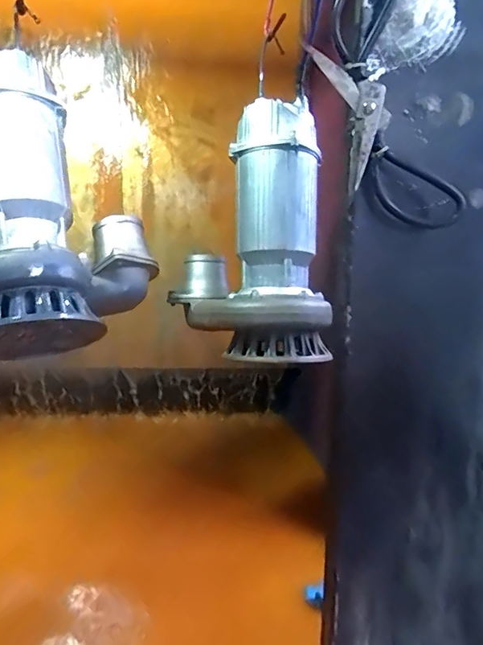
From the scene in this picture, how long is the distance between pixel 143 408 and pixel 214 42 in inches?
47.69

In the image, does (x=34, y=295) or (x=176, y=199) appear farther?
(x=176, y=199)

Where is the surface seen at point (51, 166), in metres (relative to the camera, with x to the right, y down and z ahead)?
(-0.238, -0.197, 0.567)

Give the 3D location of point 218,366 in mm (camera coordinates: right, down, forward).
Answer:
(-71, 127, 1478)

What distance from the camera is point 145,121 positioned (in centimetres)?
135.7

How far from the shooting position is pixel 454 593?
0.48 metres

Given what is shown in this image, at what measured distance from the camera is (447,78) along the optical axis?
42.6cm

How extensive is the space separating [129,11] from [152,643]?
1.63 m

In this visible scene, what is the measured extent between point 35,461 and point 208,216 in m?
0.90

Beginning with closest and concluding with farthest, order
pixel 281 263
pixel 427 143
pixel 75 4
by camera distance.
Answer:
pixel 427 143 < pixel 281 263 < pixel 75 4

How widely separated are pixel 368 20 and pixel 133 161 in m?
1.09

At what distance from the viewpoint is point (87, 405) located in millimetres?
1616

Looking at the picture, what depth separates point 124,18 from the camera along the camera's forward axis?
4.228 feet

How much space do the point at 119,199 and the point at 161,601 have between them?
3.446ft

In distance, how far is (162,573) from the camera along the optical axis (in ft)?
4.04

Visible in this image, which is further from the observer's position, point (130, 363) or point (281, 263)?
point (130, 363)

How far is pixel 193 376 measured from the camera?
5.140 ft

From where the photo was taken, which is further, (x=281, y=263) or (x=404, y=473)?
(x=281, y=263)

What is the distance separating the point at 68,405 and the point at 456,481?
1.38m

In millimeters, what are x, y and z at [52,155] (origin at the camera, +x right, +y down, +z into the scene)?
(-240, -213, 573)

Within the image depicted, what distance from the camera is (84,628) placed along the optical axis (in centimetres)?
111.2

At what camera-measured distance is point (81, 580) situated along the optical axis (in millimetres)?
1163

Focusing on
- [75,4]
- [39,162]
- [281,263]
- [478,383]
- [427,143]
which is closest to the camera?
[427,143]
